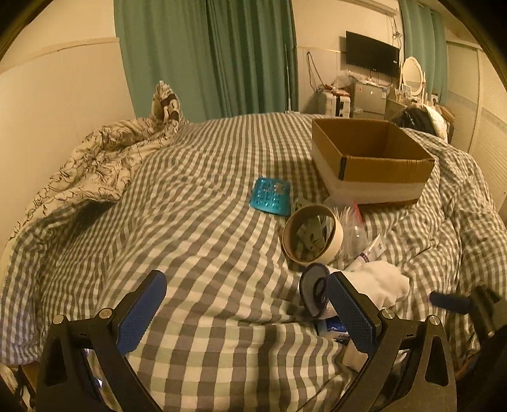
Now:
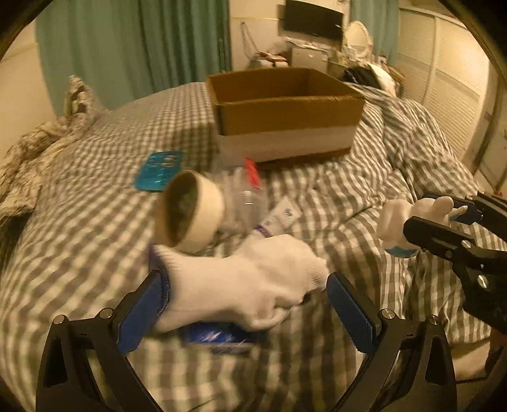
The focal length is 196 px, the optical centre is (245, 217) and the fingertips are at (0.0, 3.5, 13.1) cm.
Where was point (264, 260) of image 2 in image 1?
[378, 275]
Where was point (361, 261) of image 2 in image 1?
[425, 284]
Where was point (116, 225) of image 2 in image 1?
[256, 238]
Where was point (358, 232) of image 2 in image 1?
[423, 265]
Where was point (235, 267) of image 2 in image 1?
[364, 278]
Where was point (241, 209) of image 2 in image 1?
[347, 239]
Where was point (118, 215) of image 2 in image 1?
[255, 230]
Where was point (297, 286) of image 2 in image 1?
[394, 292]
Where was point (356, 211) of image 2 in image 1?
[421, 250]
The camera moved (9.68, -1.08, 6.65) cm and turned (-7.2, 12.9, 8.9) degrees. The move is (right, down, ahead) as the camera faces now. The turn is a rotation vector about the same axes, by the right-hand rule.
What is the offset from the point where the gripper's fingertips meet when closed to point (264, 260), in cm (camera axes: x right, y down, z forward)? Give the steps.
Match in image 1: (378, 275)
Lens distortion: too large to triangulate
Depth by eye ≈ 13.1 cm
Right of the camera = (x − centre x) × depth ÷ focal length = (264 − 245) × 13.1 ÷ 196 = 1.3 cm
Down from the camera = (y − centre y) × depth ÷ focal length = (260 − 217) × 13.1 ÷ 196 = 2.9 cm
From the fingertips = (right, down, depth) − fingertips = (1.3, 2.9, 13.1) − (0.0, 3.5, 13.1) = (1.3, -0.6, 0.0) cm
Would closing now pinch that exact spot? yes
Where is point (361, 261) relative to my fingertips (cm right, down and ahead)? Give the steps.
Match in image 1: (425, 284)
Lens distortion: too large to triangulate
Depth by eye ≈ 15.6 cm
Right of the camera ≈ 10.8 cm
Down from the camera ≈ 4.2 cm
From the fingertips = (right, down, depth) − fingertips = (10.8, 4.2, 15.6) − (0.0, 3.5, 13.1) = (10.8, 0.7, 2.5) cm
Would closing now pinch that exact spot? no
